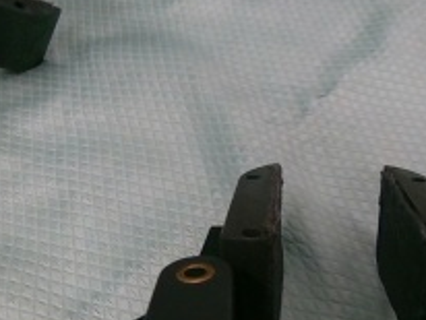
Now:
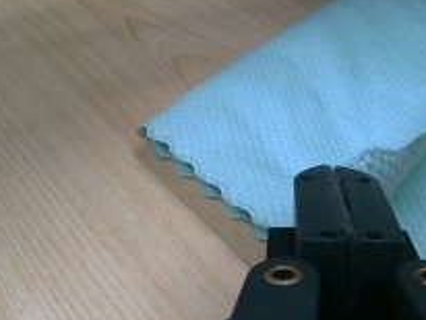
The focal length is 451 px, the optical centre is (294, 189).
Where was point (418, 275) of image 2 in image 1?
on the gripper
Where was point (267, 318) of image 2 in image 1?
on the gripper
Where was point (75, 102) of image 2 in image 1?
out of view
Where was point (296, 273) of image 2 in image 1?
on the gripper
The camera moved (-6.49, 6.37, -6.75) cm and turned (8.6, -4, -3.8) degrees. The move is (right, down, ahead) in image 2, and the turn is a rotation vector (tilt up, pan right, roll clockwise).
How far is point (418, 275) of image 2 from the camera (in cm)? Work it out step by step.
Match in image 1: it moves with the camera, so can't triangulate
Estimated depth ≈ 7.3 cm
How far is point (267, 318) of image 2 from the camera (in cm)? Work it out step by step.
Match in image 1: it moves with the camera, so can't triangulate
Estimated depth ≈ 6.3 cm
